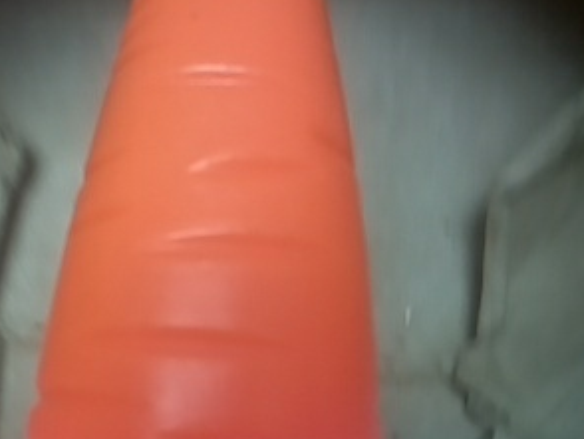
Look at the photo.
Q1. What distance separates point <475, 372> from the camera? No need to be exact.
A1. Its depth is about 14 centimetres.

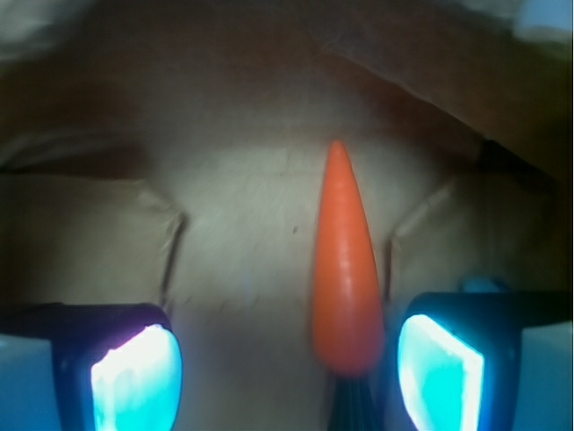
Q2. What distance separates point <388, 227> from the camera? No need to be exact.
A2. Its depth is about 13 centimetres.

